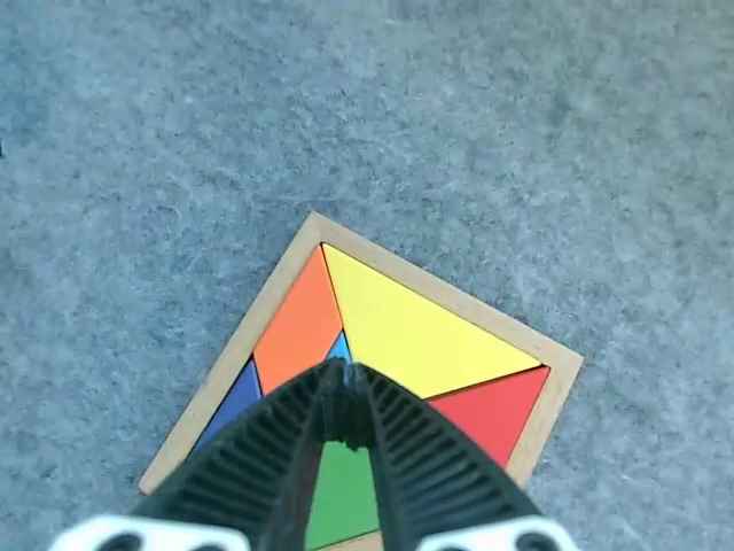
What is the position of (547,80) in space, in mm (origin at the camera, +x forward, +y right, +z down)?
(253, 90, -91)

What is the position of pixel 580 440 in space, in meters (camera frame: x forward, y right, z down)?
(0.210, 0.088, 0.068)

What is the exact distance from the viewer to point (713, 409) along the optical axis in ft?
0.709

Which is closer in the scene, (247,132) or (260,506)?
(260,506)

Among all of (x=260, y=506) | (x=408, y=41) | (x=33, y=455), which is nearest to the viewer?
(x=260, y=506)

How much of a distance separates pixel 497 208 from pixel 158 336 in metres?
0.155

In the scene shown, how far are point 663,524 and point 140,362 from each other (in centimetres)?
21.6

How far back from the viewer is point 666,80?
0.256 meters

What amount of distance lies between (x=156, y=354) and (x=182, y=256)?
1.66 inches

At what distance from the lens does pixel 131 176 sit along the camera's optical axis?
0.772 feet

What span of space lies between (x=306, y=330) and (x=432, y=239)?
0.068 meters

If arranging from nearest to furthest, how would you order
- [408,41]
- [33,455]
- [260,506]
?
[260,506] < [33,455] < [408,41]

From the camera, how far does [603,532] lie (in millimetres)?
201

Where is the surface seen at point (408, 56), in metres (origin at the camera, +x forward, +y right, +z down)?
(0.255, 0.023, -0.104)

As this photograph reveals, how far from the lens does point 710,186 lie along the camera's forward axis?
242 mm

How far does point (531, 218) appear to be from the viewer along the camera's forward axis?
0.769 feet

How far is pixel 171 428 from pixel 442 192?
15.1 centimetres

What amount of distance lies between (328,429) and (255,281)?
116 millimetres

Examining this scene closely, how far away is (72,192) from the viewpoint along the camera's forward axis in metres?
0.232

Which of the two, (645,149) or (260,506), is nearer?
(260,506)

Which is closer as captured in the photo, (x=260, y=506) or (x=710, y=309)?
(x=260, y=506)

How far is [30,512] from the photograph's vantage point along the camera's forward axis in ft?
0.635

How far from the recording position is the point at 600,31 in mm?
262
